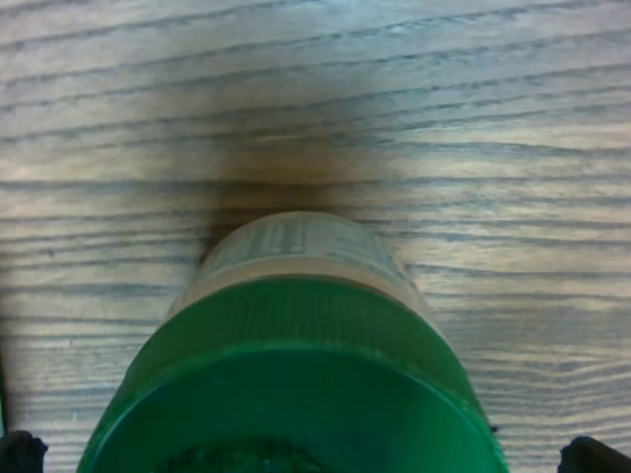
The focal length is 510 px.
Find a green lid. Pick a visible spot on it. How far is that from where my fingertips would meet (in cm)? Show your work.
Where the fingertips would meet: at (313, 461), depth ≈ 9.5 cm
Green lid: at (293, 443), depth ≈ 6.6 cm
Ahead = object depth - fingertip depth = 6.6 - 9.5 = -2.9 cm
Right of the fingertips ≈ -0.3 cm
Down from the fingertips ≈ -1.3 cm
Straight-line distance = √(ahead² + right² + down²) = √((-2.9)² + (-0.3)² + (-1.3)²) = 3.2 cm
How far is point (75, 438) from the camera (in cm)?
16.6
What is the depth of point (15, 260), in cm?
14.8
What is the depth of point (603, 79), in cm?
13.5
